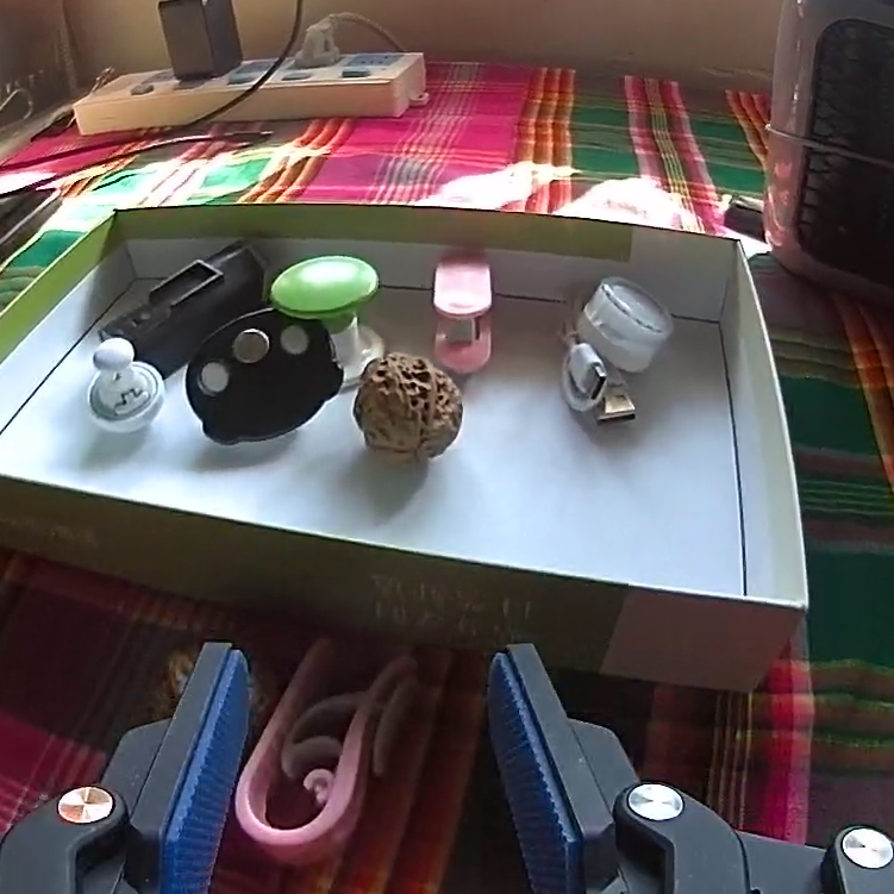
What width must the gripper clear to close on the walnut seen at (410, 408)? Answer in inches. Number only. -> 1.1
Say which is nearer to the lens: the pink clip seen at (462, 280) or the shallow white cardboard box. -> shallow white cardboard box
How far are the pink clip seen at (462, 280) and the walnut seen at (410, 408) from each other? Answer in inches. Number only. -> 2.5
